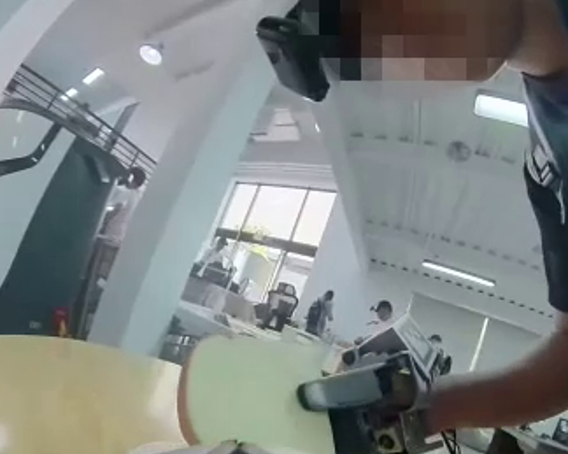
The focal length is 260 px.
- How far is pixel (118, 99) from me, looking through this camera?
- 640.6 cm
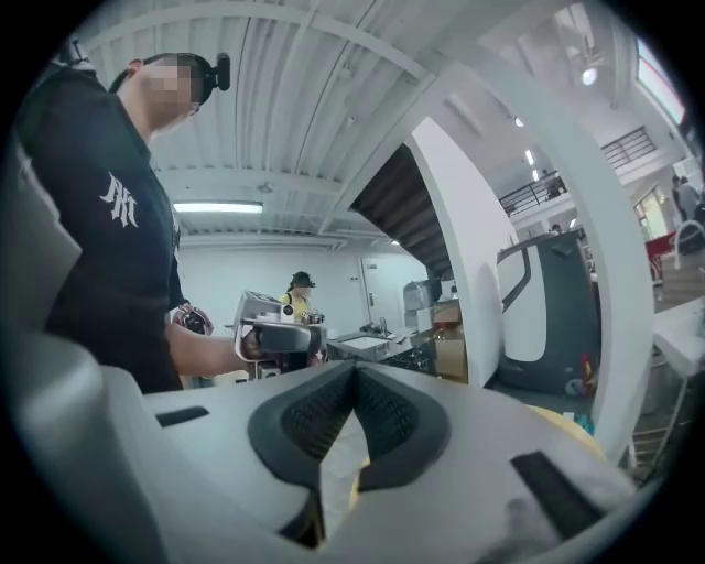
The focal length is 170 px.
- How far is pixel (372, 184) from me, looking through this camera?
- 204.9 cm
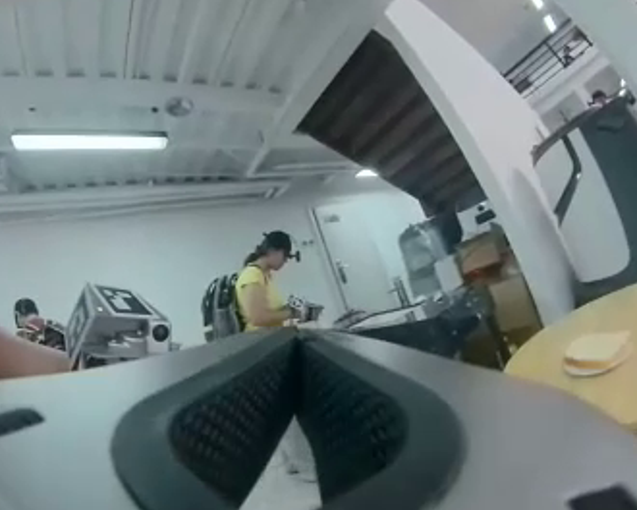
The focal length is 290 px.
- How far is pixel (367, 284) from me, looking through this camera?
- 432.7 cm
